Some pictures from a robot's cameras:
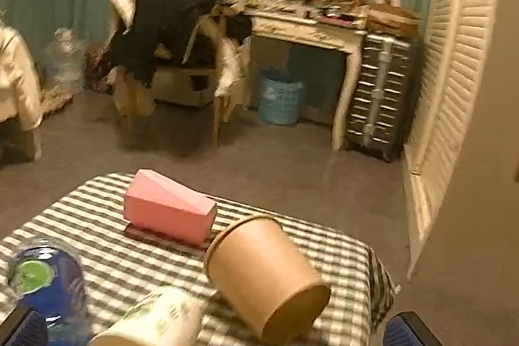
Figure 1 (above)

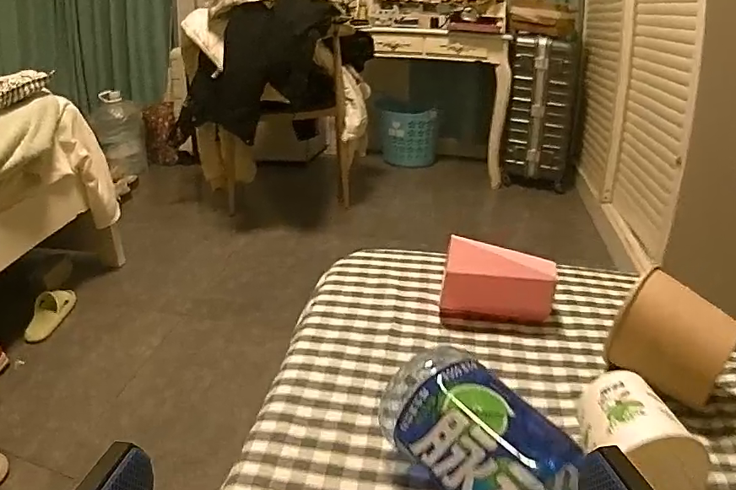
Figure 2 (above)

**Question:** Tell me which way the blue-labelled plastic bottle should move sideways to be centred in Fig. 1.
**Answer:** right

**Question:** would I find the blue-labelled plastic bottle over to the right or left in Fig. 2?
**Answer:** right

